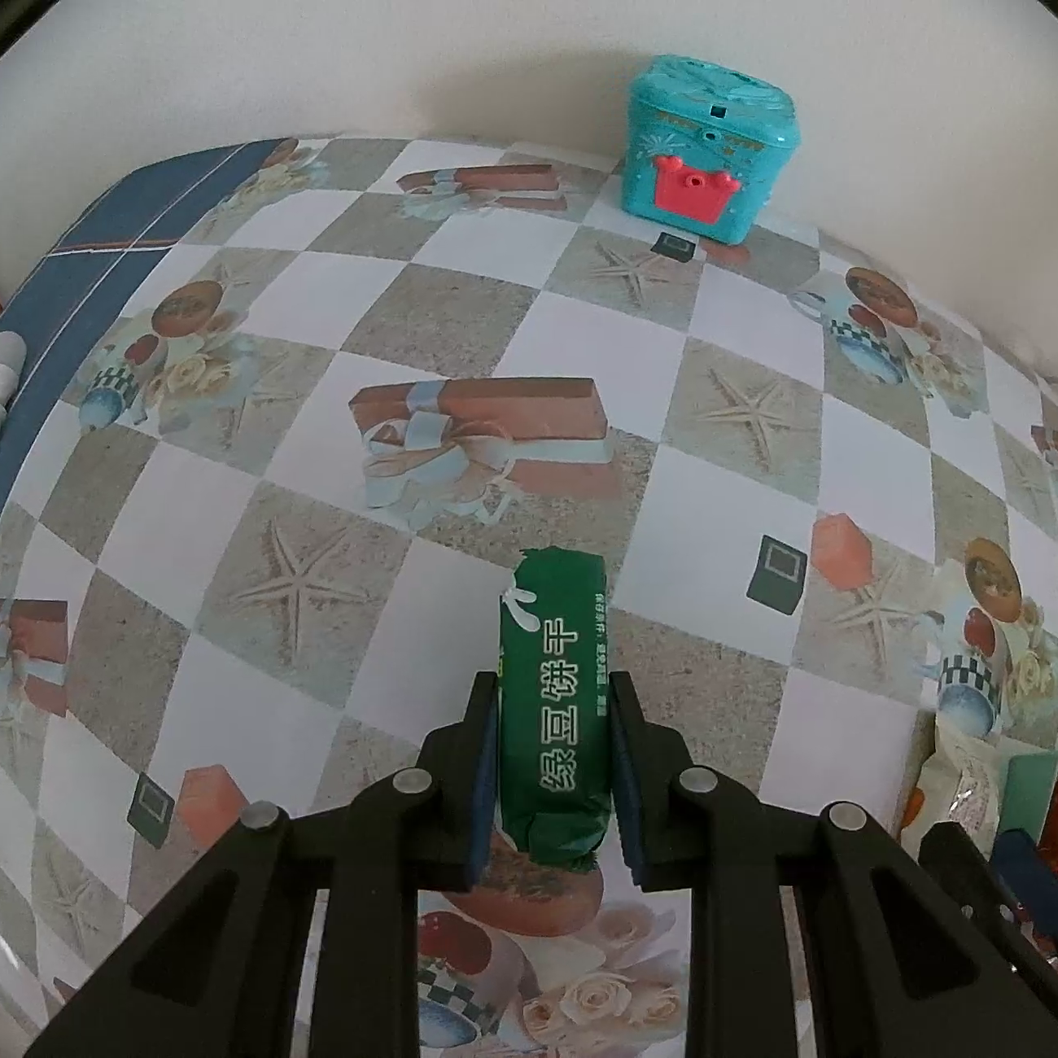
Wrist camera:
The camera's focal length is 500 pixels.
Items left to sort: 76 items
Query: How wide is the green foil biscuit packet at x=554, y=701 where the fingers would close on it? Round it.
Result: About 0.02 metres across.
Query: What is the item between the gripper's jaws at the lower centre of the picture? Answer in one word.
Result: Packet
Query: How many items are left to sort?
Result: 76 items
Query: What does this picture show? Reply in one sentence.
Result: A black two-fingered gripper holds a green packet with Chinese writing above a checked surface printed with starfish, gift boxes and roses, with a turquoise container standing near the wall.
